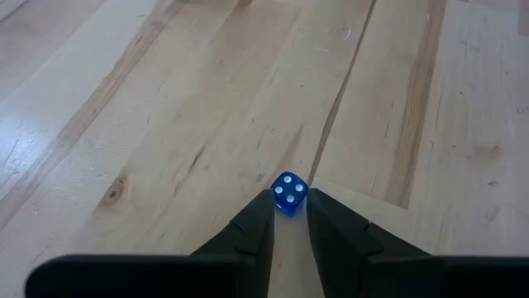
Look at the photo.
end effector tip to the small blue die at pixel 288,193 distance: 0.4 centimeters
